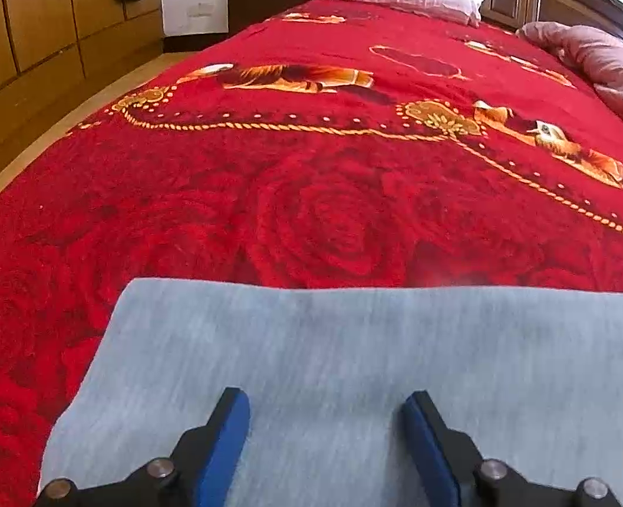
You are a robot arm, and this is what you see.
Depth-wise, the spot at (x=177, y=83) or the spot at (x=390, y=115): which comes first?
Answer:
the spot at (x=390, y=115)
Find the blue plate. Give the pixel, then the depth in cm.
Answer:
no blue plate visible
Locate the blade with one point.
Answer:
blade not visible
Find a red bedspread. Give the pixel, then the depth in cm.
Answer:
(x=339, y=186), 19.5 centimeters
